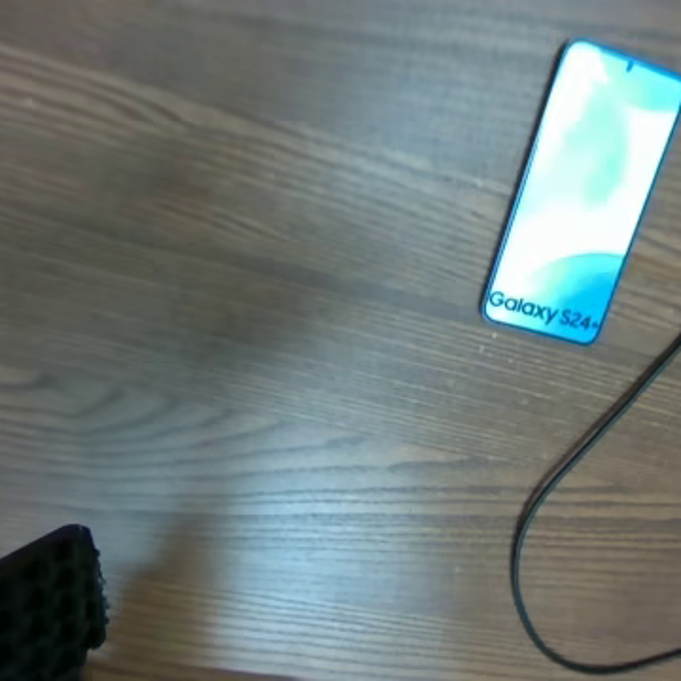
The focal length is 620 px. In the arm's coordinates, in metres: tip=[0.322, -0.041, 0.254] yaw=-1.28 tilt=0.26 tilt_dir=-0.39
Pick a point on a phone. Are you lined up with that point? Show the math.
Phone: at (615, 101)
Going straight down, the gripper lands at: (320, 285)
Offset right in the picture ≈ 0.160 m
Offset up in the picture ≈ 0.099 m
Picture right, in the arm's axes = (cos(yaw), sin(yaw)) = (cos(-1.28), sin(-1.28)) = (0.287, -0.958)
Picture up, in the arm's axes = (-sin(yaw), cos(yaw)) = (0.958, 0.287)
Move = offset right * picture right + offset up * picture up = 0.160 * (0.287, -0.958) + 0.099 * (0.958, 0.287) = (0.141, -0.125) m
Goal = tip + move = (0.322, -0.041) + (0.141, -0.125) = (0.463, -0.166) m
Distance to move = sqrt(0.141^2 + (-0.125)^2) = 0.188 m
Lined up (within 0.02 m)? 0.188 >= 0.02, so no
